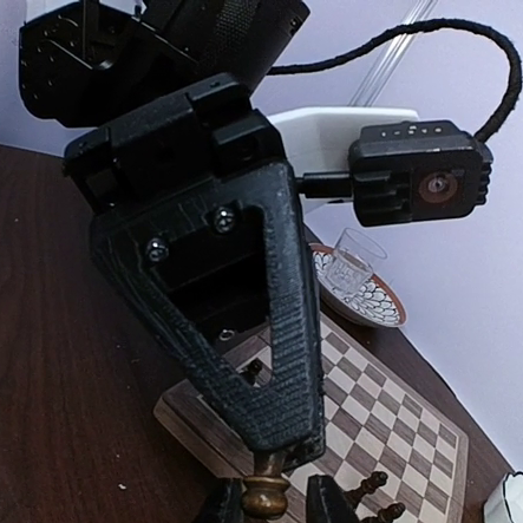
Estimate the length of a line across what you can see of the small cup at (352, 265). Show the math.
True size ≈ 7.0 cm
Endpoints: (334, 251), (368, 278)
Size in pixels = sqrt((368 - 334)^2 + (278 - 251)^2) = 43 px
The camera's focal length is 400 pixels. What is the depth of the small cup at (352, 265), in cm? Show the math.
Depth = focal length * true size / size in pixels = 400 * 7.0 / 43 = 65.1 cm
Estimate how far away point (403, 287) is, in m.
0.727
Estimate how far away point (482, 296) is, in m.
0.612
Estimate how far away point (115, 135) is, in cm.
10.8
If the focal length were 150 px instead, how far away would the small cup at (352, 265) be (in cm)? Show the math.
Depth = focal length * true size / size in pixels = 150 * 7.0 / 43 = 24.4 cm
